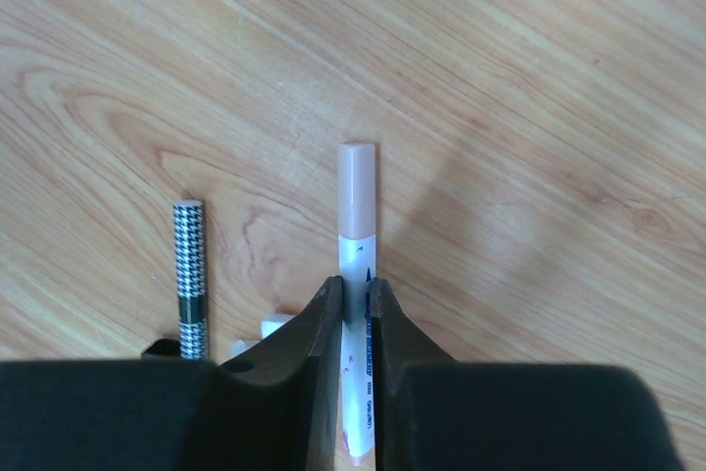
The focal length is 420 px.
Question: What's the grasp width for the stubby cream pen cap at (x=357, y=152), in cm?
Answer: 1.2 cm

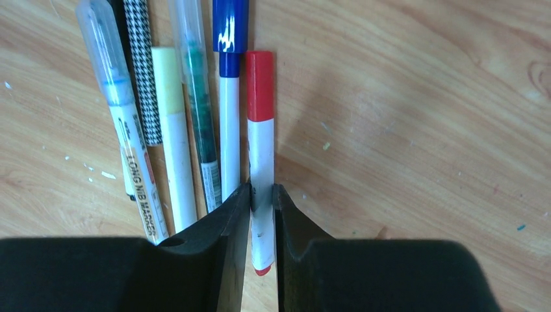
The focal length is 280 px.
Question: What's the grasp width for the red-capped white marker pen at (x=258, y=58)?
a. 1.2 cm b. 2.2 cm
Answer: a.

